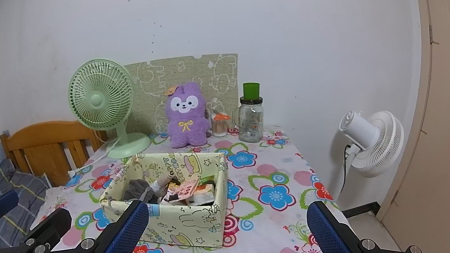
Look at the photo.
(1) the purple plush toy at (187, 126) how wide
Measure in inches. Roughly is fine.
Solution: 5 in
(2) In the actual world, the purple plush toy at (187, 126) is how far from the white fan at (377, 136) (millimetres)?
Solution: 698 mm
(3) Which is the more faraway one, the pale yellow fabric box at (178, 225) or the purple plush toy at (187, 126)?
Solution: the purple plush toy
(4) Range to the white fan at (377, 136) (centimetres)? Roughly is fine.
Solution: 58 cm
